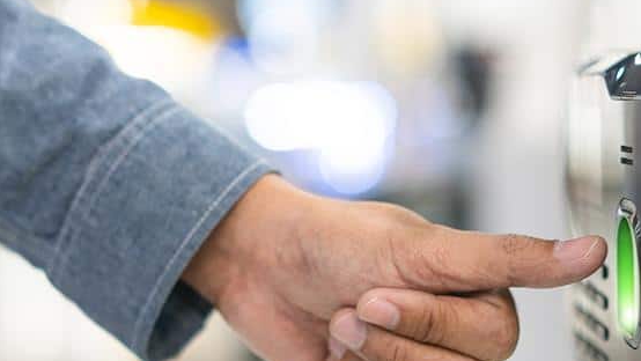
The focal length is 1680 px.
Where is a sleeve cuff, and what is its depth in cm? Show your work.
Pixel: (150, 227)
Edges: (113, 333), (190, 113)
Size in the image = √((190 − 113)² + (333 − 113)²) = 233 px
Real size ≈ 8.7 cm
Distance from the camera = focal length × real size / size in the image = 1680 × 8.7 / 233 = 62.7 cm
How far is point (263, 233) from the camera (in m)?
0.64
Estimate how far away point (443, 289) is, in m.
0.59
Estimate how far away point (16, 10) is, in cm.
63.5
